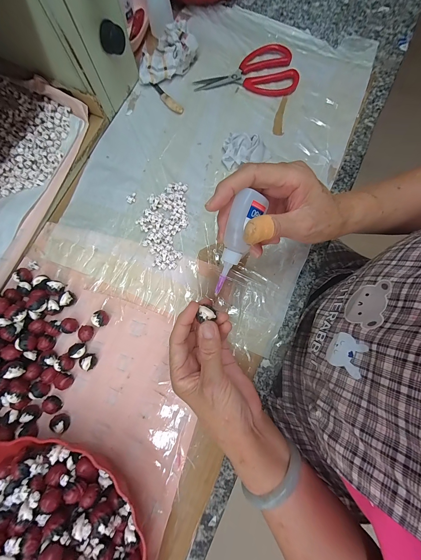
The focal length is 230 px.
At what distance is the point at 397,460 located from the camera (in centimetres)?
15.6

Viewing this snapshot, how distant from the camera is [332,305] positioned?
260mm

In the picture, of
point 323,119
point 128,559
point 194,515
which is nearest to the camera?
point 128,559

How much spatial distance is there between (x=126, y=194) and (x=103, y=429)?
315 mm

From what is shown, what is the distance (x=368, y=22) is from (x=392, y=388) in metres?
0.64

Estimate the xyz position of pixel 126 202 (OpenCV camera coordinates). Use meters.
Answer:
(-0.123, -0.114, 0.344)

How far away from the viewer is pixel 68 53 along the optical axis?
0.28 metres

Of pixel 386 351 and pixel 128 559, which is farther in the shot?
pixel 128 559

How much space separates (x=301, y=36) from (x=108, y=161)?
418mm

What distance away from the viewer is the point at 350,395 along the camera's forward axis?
19.6cm

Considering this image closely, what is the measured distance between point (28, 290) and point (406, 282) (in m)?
0.42

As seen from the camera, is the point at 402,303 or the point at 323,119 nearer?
the point at 402,303

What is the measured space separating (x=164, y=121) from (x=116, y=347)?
35.4cm

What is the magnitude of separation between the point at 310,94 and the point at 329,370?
1.384 ft

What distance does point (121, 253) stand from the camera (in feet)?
1.07

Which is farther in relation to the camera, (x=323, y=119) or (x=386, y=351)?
(x=323, y=119)

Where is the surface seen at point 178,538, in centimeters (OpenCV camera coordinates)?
(-3.6, 28.9, 26.1)

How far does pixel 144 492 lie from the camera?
0.882ft

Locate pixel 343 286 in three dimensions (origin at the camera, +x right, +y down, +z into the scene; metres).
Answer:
(0.150, 0.008, 0.264)

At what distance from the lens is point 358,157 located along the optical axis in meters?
0.37

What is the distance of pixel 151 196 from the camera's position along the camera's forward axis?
0.34m

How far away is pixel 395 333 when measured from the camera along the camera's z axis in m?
0.18

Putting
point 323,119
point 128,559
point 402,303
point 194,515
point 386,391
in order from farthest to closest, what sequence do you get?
1. point 323,119
2. point 194,515
3. point 128,559
4. point 402,303
5. point 386,391
